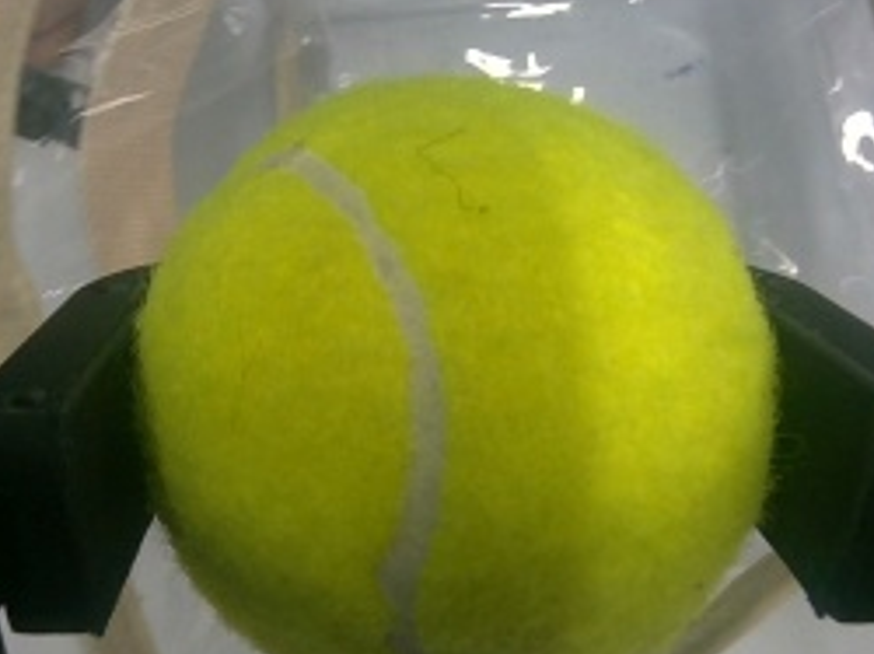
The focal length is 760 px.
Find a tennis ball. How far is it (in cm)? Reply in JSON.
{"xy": [456, 340], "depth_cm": 6.6}
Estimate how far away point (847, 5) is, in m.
0.300
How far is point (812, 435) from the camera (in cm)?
8.2
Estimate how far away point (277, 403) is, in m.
0.069
